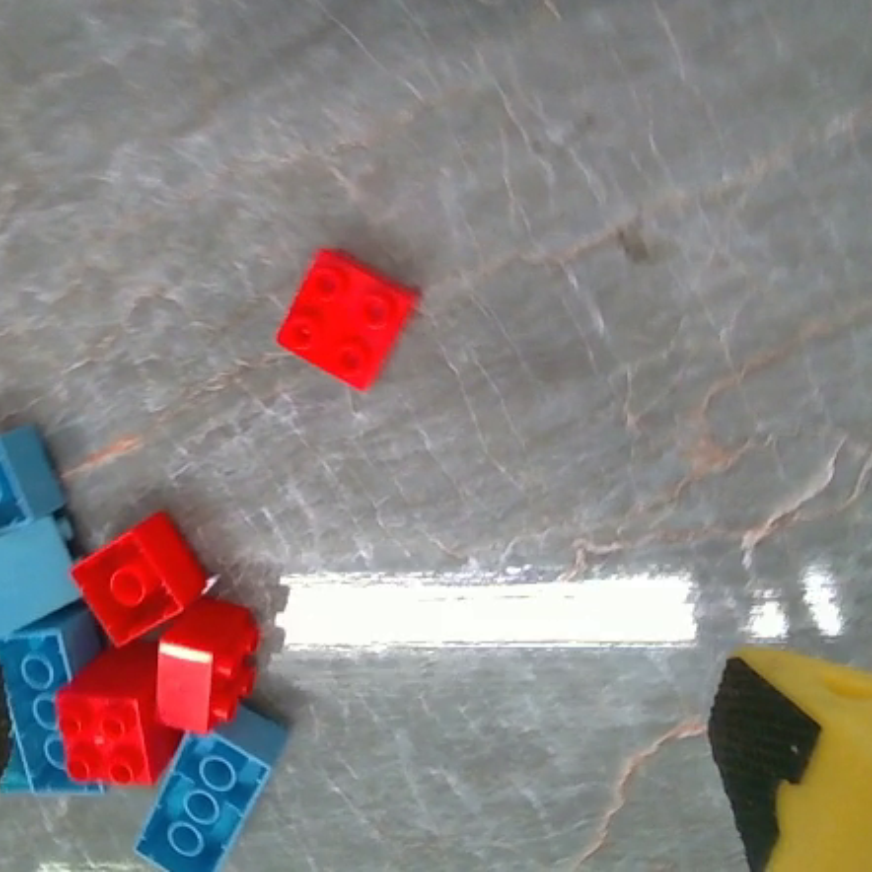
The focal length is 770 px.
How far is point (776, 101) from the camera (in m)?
0.20
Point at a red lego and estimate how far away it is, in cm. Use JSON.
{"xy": [143, 577], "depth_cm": 25.4}
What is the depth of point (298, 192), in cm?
24.0
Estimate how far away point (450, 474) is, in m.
0.24
